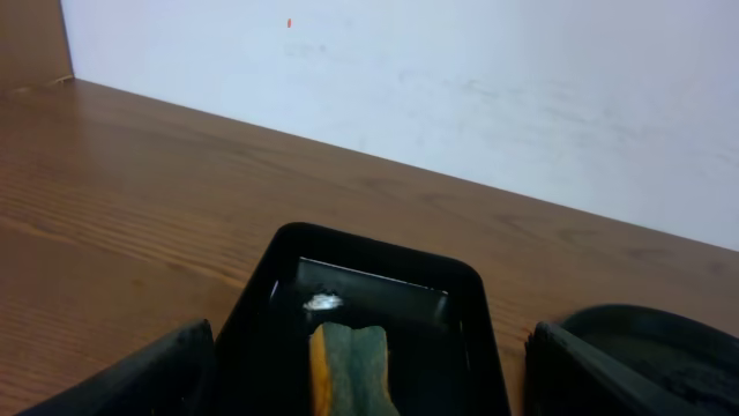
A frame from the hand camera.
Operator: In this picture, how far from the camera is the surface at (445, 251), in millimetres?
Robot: Somewhere near 427 millimetres.
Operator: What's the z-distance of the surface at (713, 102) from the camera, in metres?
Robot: I'd say 0.515 metres.
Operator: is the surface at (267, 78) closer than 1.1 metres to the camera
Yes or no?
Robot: yes
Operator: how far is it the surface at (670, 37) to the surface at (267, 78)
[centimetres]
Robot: About 54.5 centimetres.
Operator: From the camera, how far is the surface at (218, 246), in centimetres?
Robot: The surface at (218, 246) sits about 35.0 centimetres away.
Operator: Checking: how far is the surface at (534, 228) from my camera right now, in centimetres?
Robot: 52.4 centimetres.
